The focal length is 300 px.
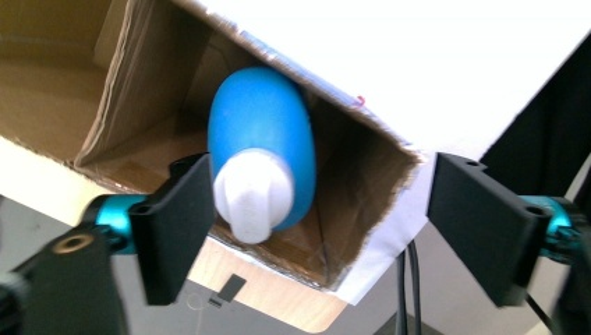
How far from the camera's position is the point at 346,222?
0.194 metres

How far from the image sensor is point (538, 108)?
1.197 feet

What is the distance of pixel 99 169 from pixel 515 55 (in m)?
0.352

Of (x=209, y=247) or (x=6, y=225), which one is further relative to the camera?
(x=6, y=225)

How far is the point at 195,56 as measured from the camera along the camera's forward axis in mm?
266

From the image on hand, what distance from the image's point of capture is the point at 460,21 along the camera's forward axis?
27.4cm

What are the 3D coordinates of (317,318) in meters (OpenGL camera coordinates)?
(0.029, -0.209, -0.417)

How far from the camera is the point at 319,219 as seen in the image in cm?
23.6

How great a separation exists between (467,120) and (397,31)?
115mm

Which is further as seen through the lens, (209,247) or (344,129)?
(209,247)

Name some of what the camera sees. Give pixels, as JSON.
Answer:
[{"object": "white cap", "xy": [261, 154]}]

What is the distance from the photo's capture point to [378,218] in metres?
0.161

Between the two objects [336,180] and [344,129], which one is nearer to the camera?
[336,180]

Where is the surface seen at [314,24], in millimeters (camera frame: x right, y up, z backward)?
(17, 130, -273)

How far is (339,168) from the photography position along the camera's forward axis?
0.268 meters

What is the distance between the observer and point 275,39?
0.277 m

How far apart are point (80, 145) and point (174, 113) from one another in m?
0.119

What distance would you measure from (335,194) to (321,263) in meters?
0.068
